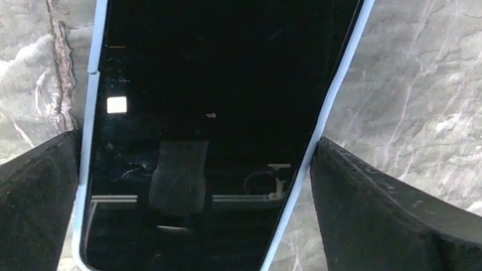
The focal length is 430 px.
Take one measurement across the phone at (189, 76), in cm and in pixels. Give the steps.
True span ≈ 7.8 cm
Edges: (91, 53), (329, 110)
Apparent span = √((329 - 91)² + (110 - 53)²) = 245 px
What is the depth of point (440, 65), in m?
0.143
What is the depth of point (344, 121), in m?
0.152
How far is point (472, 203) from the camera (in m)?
0.171
